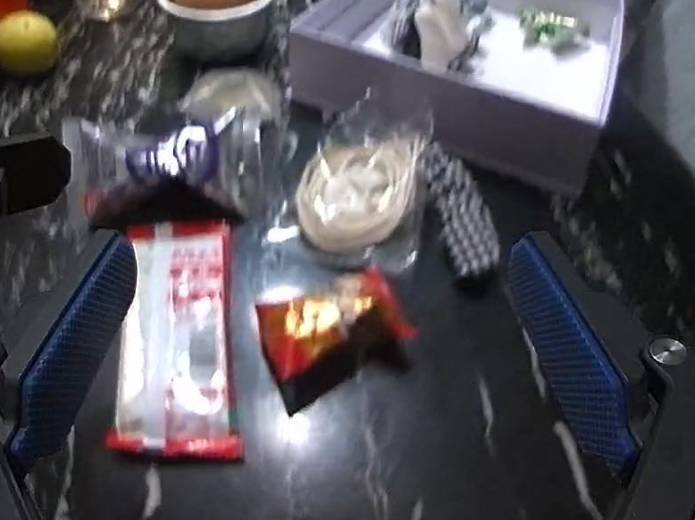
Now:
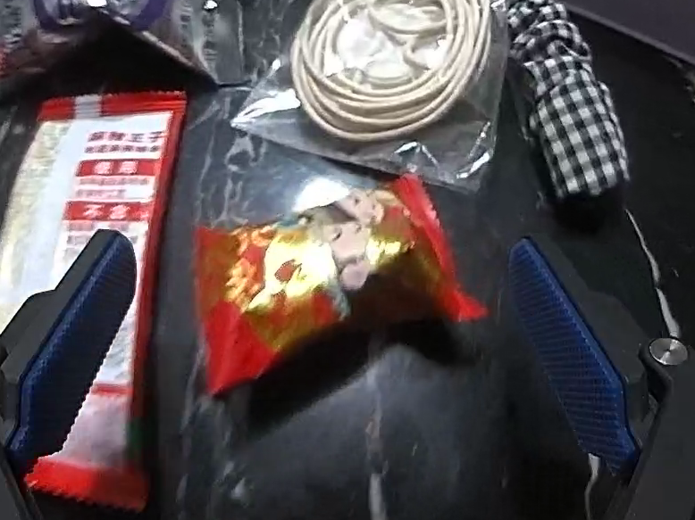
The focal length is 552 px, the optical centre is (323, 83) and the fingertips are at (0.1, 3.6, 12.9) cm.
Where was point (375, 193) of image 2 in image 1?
[352, 279]
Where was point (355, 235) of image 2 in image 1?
[348, 298]
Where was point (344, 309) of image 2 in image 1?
[346, 336]
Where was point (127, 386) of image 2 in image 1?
[223, 389]
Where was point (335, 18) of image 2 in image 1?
[321, 177]
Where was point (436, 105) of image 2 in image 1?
[384, 230]
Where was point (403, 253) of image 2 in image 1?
[373, 306]
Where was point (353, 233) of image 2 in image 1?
[347, 296]
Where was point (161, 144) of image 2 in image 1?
[220, 256]
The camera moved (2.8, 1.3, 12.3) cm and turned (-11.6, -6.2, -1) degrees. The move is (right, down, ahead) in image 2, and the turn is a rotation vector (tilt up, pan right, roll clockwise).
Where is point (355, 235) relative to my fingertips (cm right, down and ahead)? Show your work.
In image 1: (348, 298)
Lens distortion: too large to triangulate
Estimated depth ≈ 12.1 cm
Right of the camera = (x − centre x) × depth / focal length = (355 − 323) × 12.1 / 552 = 0.7 cm
Down from the camera = (y − centre y) × depth / focal length = (235 − 83) × 12.1 / 552 = 3.3 cm
From the fingertips = (right, down, depth) − fingertips = (0.7, 3.3, 12.1) − (0.1, 3.6, 12.9) = (0.6, -0.3, -0.8) cm
Between the fingers? yes
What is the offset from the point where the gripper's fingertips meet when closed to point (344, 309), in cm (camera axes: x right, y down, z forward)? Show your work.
In image 1: (346, 336)
Lens distortion: too large to triangulate
Estimated depth ≈ 11.3 cm
Right of the camera ≈ 0.4 cm
Down from the camera ≈ 4.9 cm
From the fingertips = (right, down, depth) − fingertips = (0.4, 4.9, 11.3) − (0.1, 3.6, 12.9) = (0.3, 1.3, -1.6) cm
Between the fingers? yes
